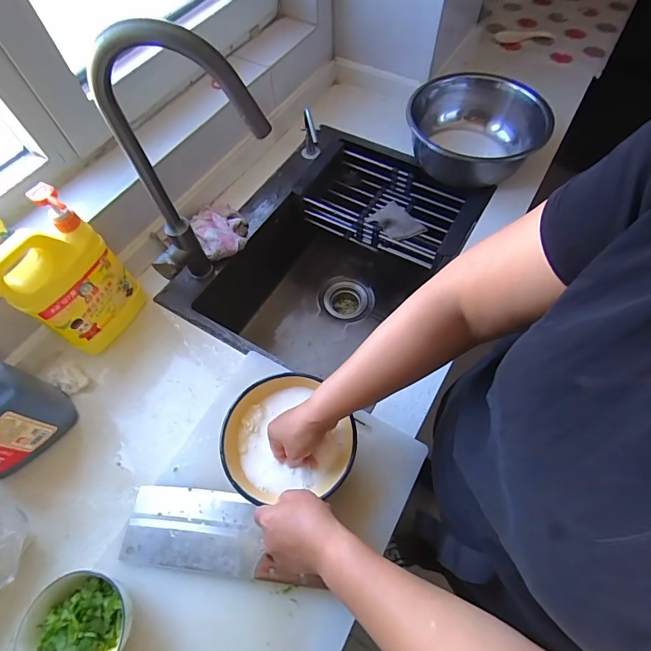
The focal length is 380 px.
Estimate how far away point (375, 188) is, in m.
0.82
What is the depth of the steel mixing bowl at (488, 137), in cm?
77.7
